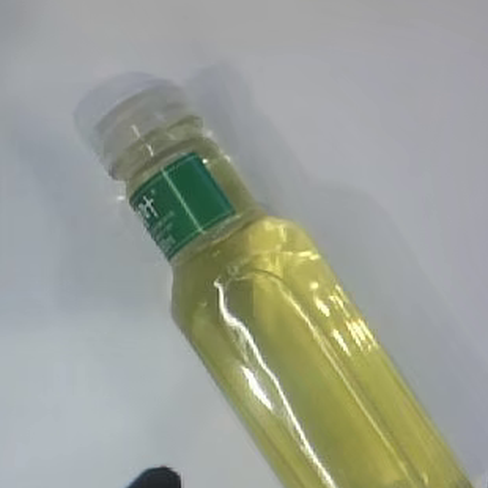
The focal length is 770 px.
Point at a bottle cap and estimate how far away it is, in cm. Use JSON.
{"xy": [126, 106], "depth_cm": 28.7}
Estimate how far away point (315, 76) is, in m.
0.33
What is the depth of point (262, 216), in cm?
29.0
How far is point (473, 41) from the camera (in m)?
0.33
